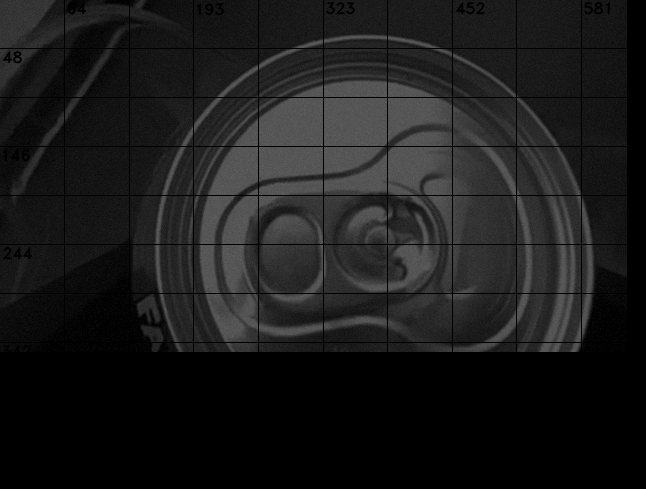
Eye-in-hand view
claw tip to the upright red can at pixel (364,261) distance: 42 mm
